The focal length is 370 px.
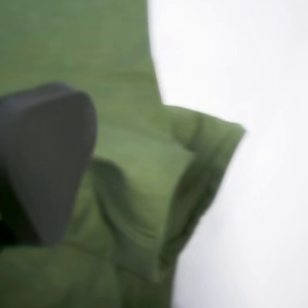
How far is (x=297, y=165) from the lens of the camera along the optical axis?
0.28 meters

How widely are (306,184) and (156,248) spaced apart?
0.13 m

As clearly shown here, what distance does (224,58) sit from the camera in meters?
0.26

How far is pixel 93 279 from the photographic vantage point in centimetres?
23.0

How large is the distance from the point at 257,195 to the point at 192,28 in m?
0.13

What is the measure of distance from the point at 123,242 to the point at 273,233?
0.372 feet

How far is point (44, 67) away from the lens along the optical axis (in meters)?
0.23

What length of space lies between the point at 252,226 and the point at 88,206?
0.12 m

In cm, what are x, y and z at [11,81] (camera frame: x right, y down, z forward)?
(-7.9, -4.2, 22.0)

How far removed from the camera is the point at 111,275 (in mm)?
233

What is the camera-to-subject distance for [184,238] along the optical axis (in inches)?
9.57

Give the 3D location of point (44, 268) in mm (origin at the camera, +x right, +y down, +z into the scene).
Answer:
(-60, 64, 223)

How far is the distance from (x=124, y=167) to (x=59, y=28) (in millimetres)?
93

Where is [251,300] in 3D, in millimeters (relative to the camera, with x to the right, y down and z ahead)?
(70, 104, 261)

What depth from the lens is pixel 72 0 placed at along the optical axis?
0.23 m

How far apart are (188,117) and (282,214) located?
0.10 meters

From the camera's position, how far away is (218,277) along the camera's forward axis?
0.836ft

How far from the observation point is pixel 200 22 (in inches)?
10.07
